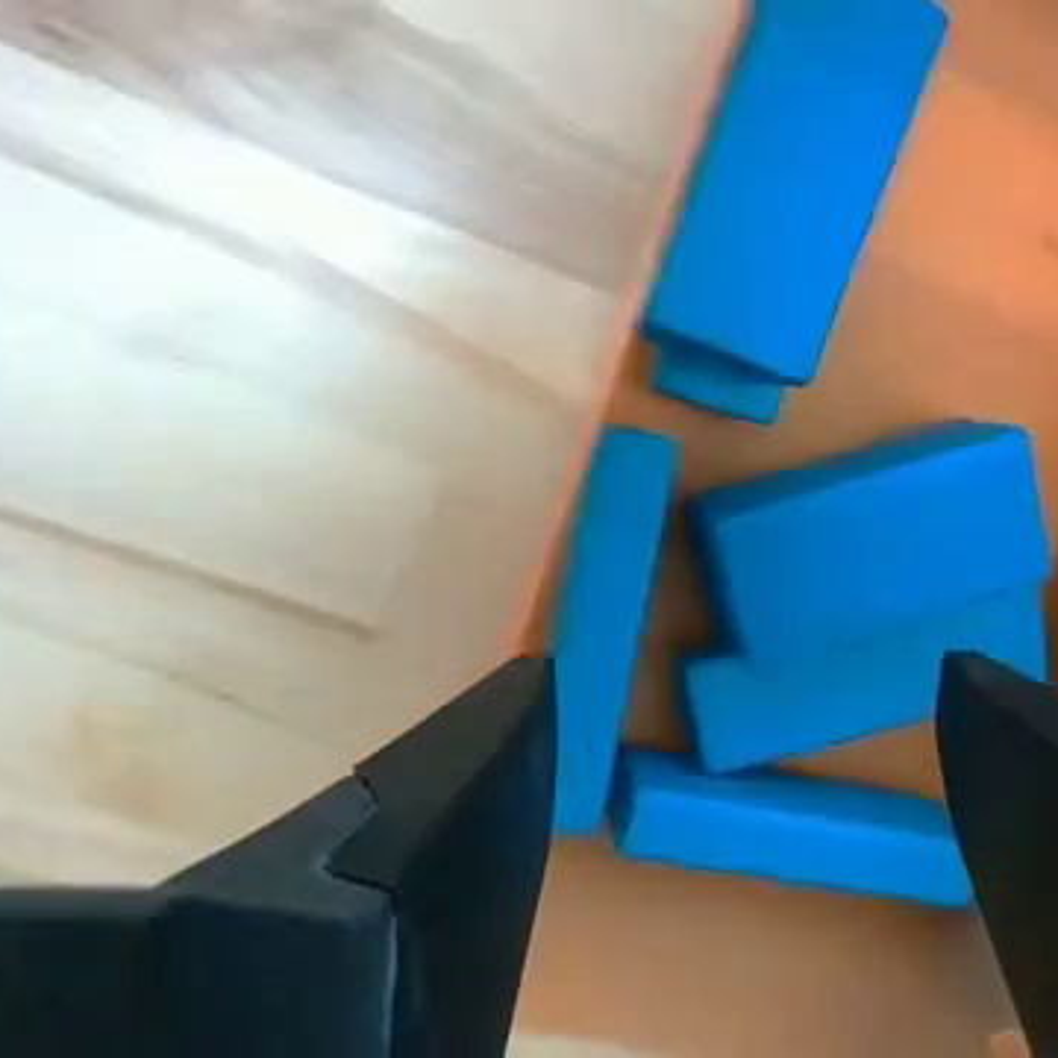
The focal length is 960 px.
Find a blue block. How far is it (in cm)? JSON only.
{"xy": [803, 833], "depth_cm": 18.5}
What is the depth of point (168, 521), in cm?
17.9
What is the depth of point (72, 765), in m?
0.18
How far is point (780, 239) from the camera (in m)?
0.14
